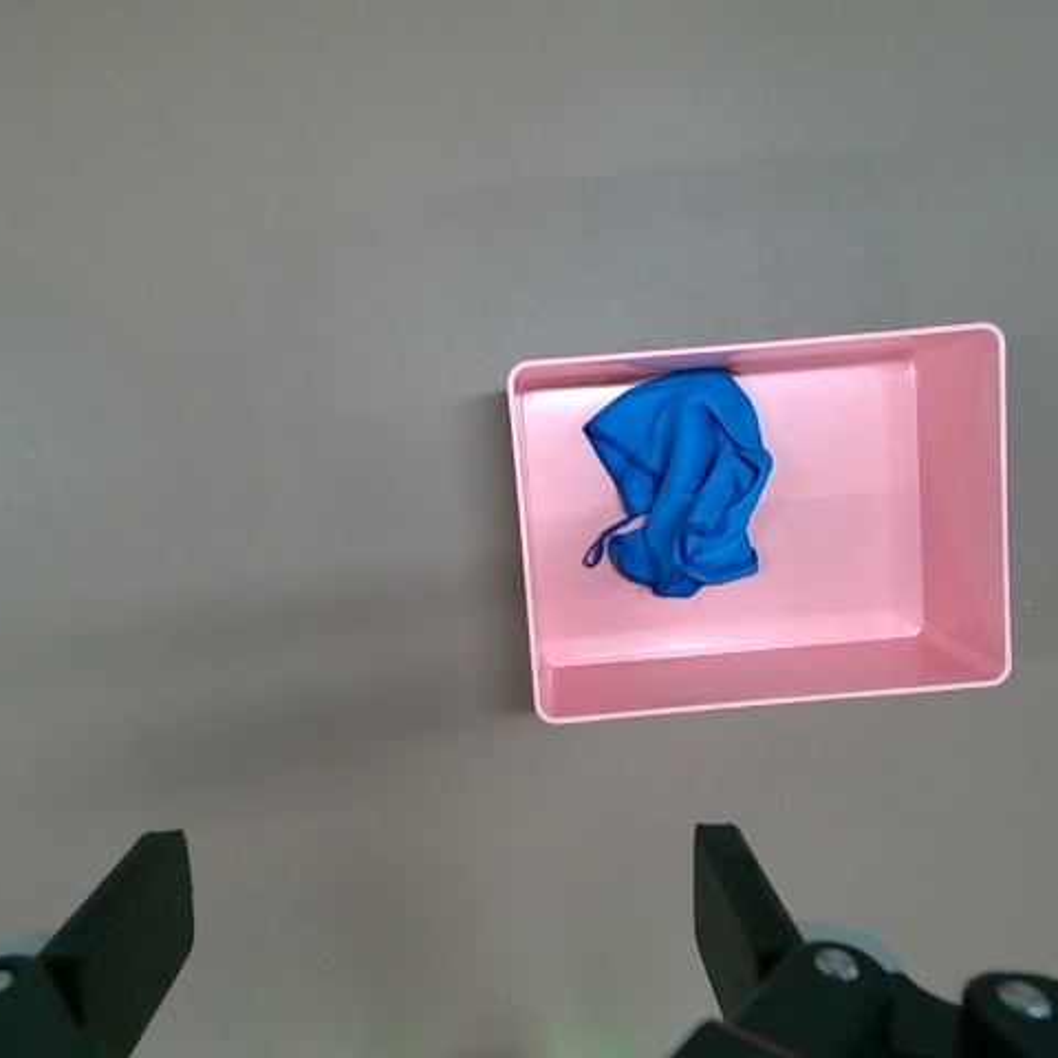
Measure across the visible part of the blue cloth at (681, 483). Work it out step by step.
Real size ≈ 11.0 cm
Edges: (614, 485), (769, 482)
Apparent size = √((769 − 614)² + (485 − 482)²) = 155 px
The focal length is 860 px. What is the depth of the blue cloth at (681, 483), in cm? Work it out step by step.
Depth = focal length × real size ÷ apparent size = 860 × 11.0 ÷ 155 = 61.0 cm
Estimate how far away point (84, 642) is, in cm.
67.0
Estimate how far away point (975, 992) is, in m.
0.099
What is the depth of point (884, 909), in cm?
69.2
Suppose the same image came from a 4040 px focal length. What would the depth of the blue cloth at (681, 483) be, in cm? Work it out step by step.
Depth = focal length × real size ÷ apparent size = 4040 × 11.0 ÷ 155 = 286.7 cm
